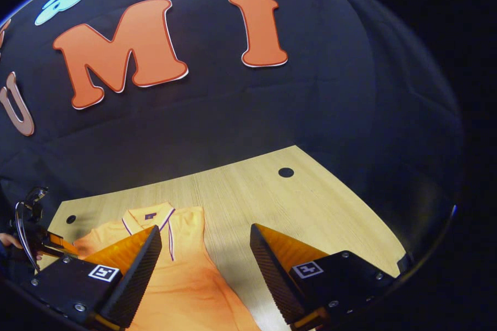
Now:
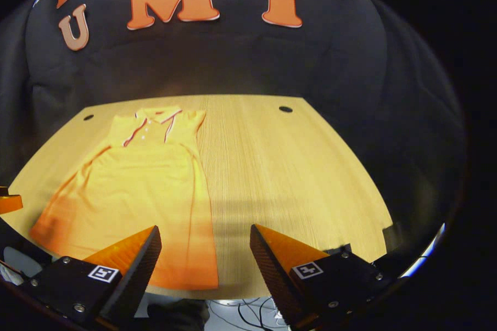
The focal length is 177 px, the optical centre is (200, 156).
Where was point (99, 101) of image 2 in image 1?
[75, 194]
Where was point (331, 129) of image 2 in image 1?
[341, 185]
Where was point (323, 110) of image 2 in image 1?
[317, 148]
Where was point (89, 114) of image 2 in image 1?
[70, 215]
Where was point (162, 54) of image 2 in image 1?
[128, 137]
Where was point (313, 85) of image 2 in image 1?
[305, 128]
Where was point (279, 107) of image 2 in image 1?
[279, 172]
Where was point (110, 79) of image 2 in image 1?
[77, 172]
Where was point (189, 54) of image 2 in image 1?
[160, 132]
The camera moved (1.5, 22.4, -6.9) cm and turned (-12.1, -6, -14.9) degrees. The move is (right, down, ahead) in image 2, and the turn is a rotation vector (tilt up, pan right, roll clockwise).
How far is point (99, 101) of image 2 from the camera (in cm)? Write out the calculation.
Match in image 1: (75, 194)
Lens distortion: too large to triangulate
Depth ~ 74.3 cm
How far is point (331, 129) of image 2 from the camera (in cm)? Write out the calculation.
Match in image 1: (341, 185)
Lens distortion: too large to triangulate
Depth ~ 44.6 cm
